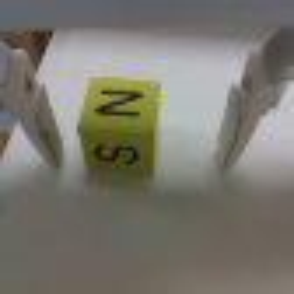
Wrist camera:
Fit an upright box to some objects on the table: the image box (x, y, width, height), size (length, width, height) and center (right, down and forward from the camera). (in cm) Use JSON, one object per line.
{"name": "yellow letter cube", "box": [77, 77, 84, 98], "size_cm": [3.5, 3.5, 3.3], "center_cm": [-1.2, -1.0, 18.4]}

